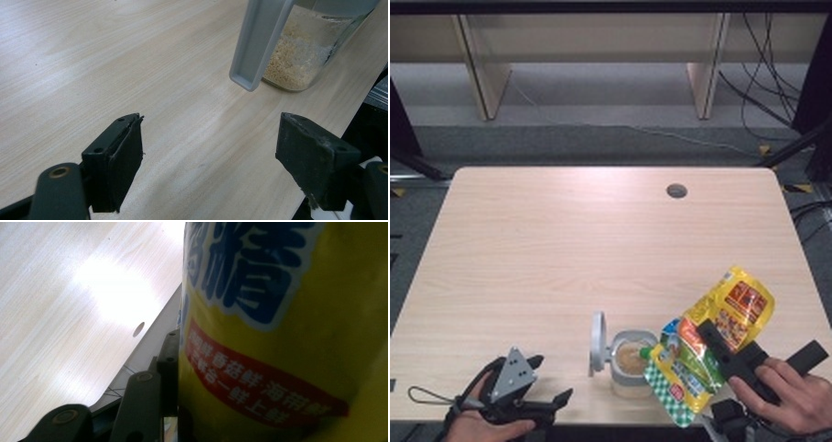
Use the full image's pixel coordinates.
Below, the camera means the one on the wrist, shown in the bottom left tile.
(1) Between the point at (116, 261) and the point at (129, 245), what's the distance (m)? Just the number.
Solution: 0.031
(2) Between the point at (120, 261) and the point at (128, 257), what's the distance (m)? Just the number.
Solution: 0.018
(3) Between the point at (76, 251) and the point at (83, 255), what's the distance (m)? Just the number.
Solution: 0.012
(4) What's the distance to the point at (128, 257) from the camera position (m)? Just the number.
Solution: 0.314
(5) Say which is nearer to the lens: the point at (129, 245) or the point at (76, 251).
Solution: point at (76, 251)
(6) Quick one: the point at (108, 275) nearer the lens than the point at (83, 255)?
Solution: No.
